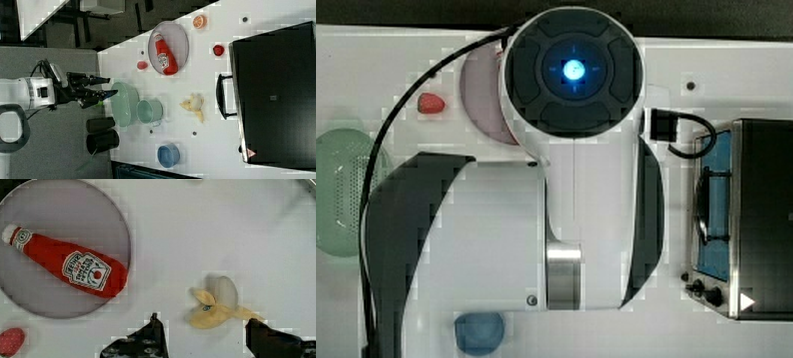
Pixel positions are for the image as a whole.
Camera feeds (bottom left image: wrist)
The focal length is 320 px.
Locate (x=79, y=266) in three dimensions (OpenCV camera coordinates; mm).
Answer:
(-119, -4, 478)

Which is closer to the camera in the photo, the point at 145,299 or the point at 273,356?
the point at 273,356

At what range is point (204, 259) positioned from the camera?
0.561 metres

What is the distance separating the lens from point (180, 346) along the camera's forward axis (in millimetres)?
552

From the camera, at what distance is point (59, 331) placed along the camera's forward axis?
21.50 inches

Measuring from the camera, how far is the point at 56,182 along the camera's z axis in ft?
1.798

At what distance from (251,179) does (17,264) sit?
431 millimetres

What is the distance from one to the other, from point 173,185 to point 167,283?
0.569 feet

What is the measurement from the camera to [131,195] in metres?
0.563

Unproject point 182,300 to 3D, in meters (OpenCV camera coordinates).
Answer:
(0.043, 0.057, 0.556)

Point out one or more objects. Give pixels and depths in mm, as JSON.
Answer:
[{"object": "plate", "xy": [14, 217], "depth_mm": 540}]

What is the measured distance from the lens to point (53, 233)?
1.779ft

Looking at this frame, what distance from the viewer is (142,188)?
0.565 m

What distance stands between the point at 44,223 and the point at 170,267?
229mm

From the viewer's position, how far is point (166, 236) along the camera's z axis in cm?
56.2

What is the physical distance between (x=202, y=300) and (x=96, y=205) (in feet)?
0.811

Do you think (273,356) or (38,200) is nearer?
(273,356)
